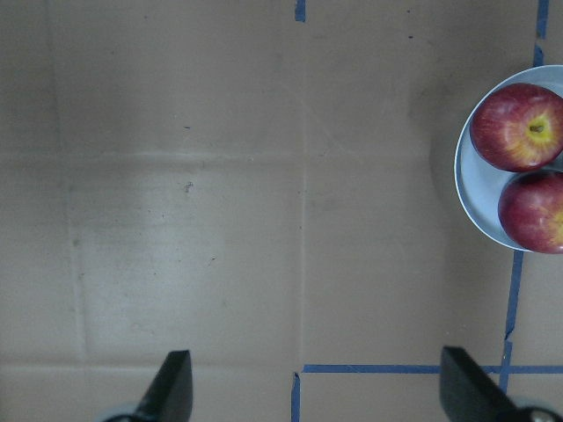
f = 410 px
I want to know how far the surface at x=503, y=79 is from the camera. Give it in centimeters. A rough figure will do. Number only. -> 40
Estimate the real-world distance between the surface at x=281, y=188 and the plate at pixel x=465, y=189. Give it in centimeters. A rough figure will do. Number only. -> 18
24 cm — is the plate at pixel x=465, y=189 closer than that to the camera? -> No
